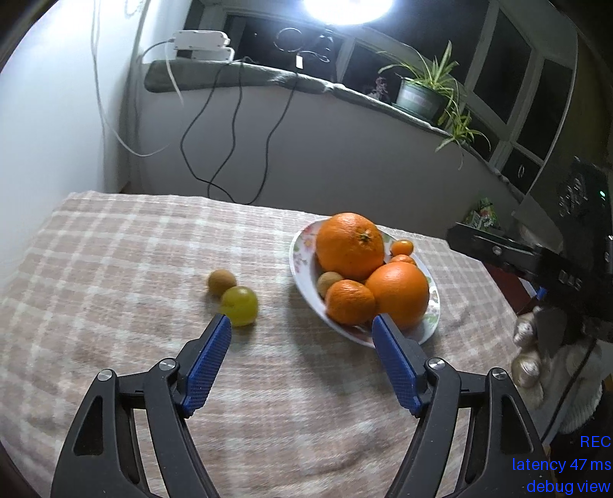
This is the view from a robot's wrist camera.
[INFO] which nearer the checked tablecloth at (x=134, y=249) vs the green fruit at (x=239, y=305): green fruit
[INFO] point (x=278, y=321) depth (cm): 20.6
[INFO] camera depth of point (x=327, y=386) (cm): 17.2
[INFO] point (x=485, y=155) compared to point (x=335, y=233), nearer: point (x=335, y=233)
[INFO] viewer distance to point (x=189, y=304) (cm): 19.1
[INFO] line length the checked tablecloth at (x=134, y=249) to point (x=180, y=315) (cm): 10.0
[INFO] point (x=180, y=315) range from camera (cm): 18.1
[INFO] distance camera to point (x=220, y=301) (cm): 18.4
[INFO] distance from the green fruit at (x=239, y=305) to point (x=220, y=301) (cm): 1.9
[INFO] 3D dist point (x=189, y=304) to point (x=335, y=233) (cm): 15.2
